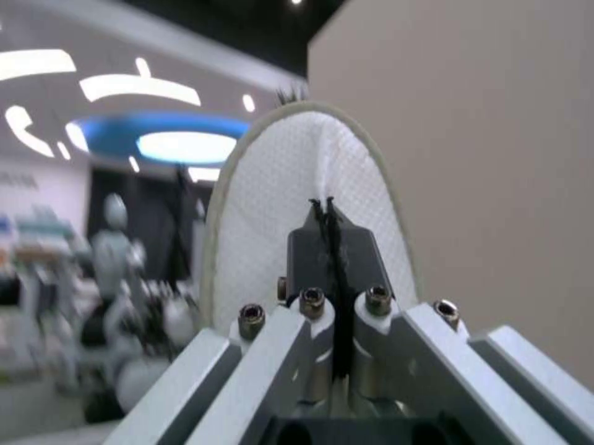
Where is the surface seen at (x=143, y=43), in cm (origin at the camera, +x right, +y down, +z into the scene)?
(-182.0, -156.1, 351.0)

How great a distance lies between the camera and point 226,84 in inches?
167.31

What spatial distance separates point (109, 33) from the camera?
3363 mm

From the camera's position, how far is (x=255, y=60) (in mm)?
4211

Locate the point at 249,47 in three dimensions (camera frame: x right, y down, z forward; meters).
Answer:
(-0.674, -1.802, 4.151)

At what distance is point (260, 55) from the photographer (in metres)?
4.229

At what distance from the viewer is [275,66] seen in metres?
4.361

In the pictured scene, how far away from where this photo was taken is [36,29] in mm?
3337

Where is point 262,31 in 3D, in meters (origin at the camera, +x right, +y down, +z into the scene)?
(-0.506, -2.012, 4.243)

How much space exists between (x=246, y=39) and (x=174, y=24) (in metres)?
0.929

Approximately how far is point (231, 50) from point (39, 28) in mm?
2092

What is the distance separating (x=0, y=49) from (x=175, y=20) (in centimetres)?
211.8

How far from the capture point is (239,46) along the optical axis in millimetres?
4084

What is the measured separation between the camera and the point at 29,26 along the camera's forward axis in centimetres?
329.8

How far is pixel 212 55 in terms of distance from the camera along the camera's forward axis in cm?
390.0
